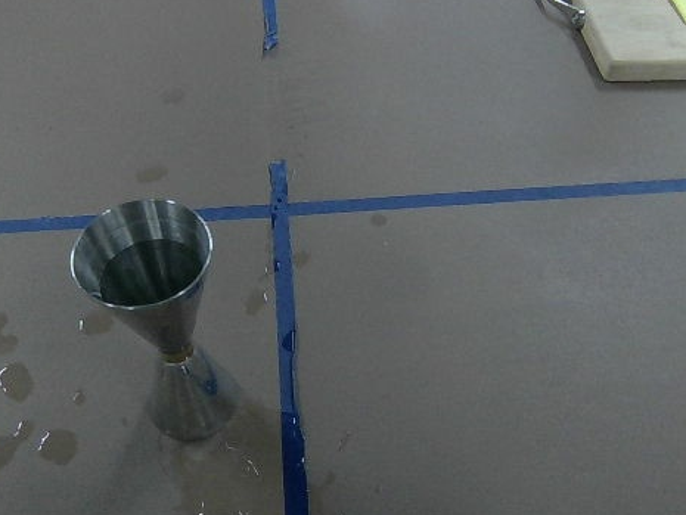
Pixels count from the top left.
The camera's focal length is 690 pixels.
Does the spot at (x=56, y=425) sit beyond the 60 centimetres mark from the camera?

No

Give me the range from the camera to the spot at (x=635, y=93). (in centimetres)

47 centimetres

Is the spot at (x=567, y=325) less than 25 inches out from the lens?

Yes

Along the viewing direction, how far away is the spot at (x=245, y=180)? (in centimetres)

42 centimetres

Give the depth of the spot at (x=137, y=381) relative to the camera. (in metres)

0.33 metres

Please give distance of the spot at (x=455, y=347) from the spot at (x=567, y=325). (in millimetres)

61 millimetres

